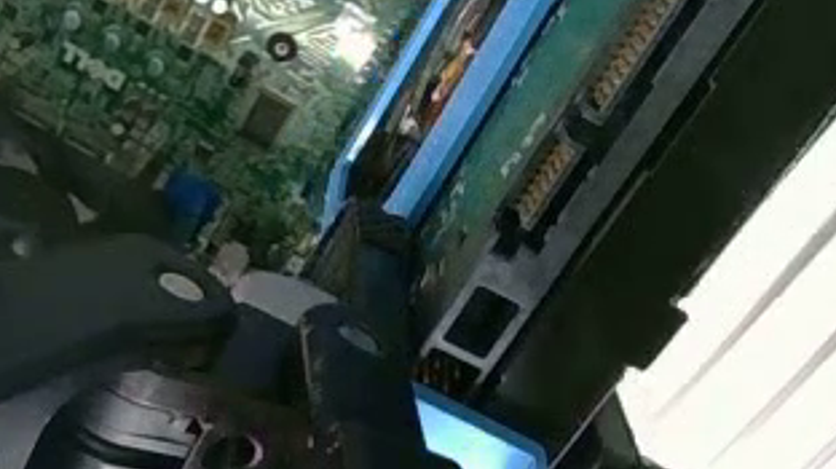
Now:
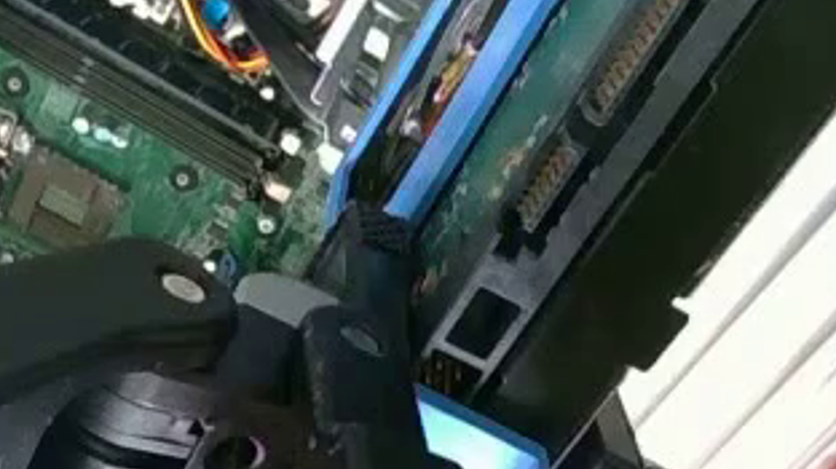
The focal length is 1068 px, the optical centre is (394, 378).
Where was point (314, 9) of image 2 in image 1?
out of view
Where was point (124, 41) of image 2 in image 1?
out of view
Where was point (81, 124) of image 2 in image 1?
out of view
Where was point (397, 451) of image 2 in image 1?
on the gripper
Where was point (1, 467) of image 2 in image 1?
on the gripper
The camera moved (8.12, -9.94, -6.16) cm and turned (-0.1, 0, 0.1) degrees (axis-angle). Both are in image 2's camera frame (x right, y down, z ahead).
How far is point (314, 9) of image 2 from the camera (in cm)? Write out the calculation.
In image 1: out of view, so can't triangulate
Estimated depth ≈ 35.2 cm
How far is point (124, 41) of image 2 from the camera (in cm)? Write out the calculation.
In image 1: out of view, so can't triangulate
Estimated depth ≈ 39.8 cm
